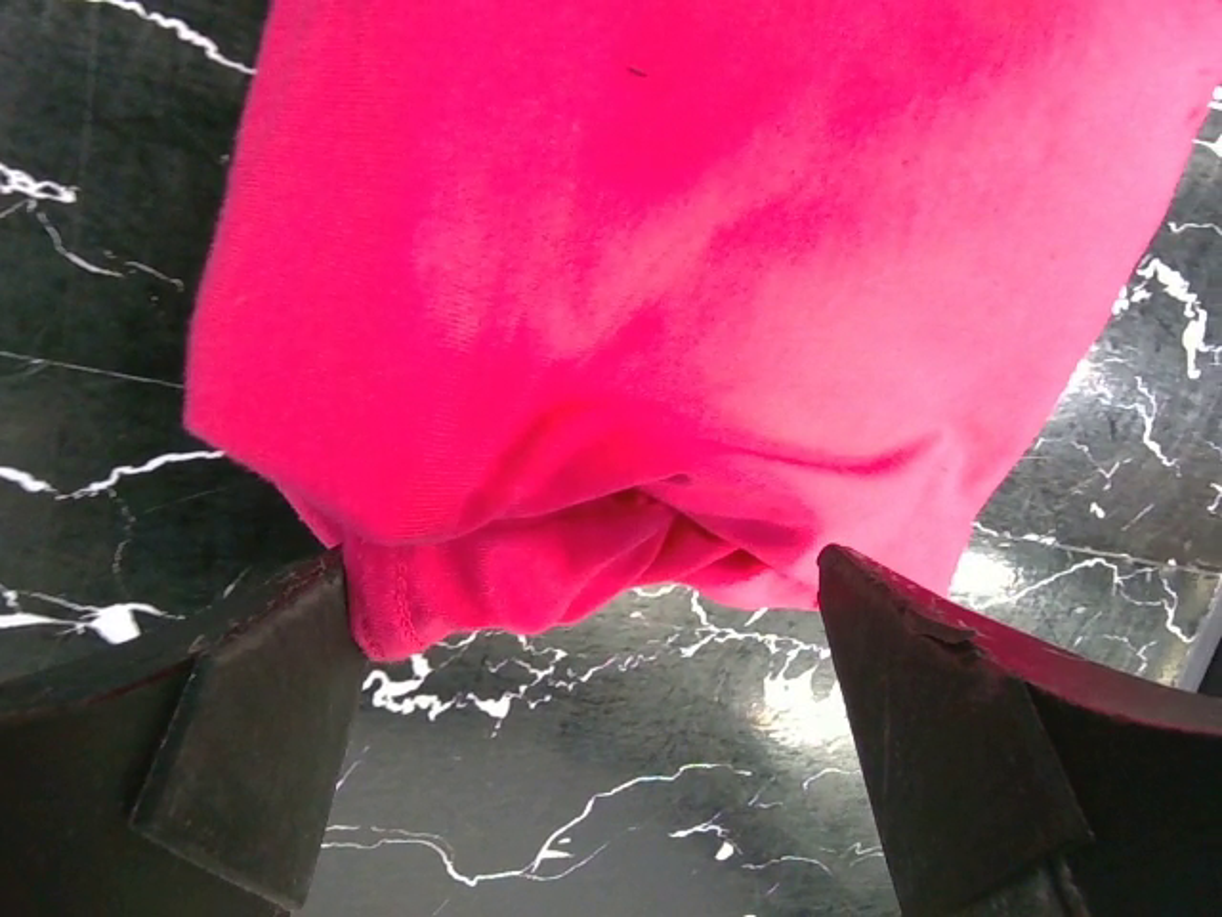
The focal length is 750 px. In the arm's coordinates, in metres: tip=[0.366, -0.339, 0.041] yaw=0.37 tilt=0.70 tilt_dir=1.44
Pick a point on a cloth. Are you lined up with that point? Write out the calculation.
Cloth: pixel (596, 297)
Spot straight below the gripper: (604, 562)
Offset right in the picture ~ -0.009 m
Offset up in the picture ~ 0.053 m
Picture right, in the arm's axes = (cos(yaw), sin(yaw)) = (cos(0.37), sin(0.37)) = (0.932, 0.362)
Picture up, in the arm's axes = (-sin(yaw), cos(yaw)) = (-0.362, 0.932)
Move = offset right * picture right + offset up * picture up = -0.009 * (0.932, 0.362) + 0.053 * (-0.362, 0.932) = (-0.028, 0.046) m
Target = tip + move = (0.366, -0.339) + (-0.028, 0.046) = (0.338, -0.293) m
Distance to move = sqrt((-0.028)**2 + 0.046**2) = 0.054 m
Lined up (within 0.02 m)? 0.054 >= 0.02, so no
